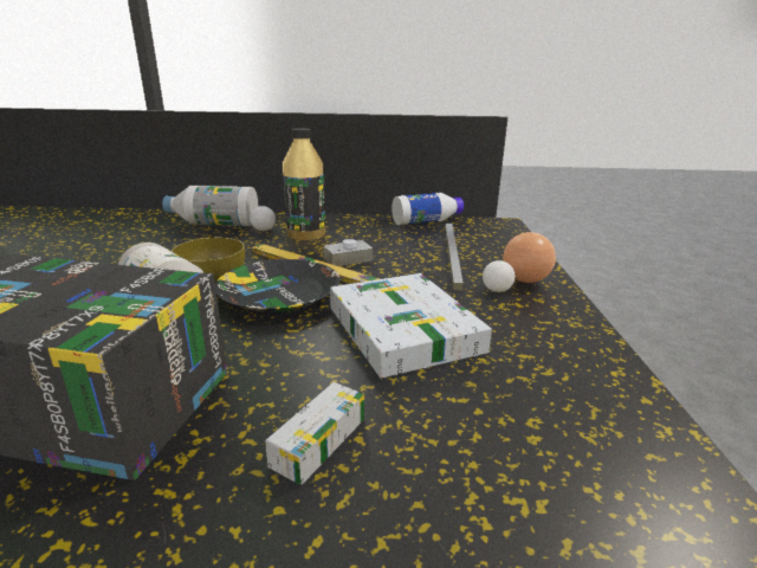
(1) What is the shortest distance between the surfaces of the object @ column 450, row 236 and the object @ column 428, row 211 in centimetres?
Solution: 2.9
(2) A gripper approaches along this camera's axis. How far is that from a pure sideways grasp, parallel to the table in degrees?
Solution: 24
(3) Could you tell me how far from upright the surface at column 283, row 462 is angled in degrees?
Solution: 0
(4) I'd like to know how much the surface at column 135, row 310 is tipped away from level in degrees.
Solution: 0
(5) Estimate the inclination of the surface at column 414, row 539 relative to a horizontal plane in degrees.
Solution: 0
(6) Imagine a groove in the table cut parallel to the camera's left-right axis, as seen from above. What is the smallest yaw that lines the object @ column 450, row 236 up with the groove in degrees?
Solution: 85
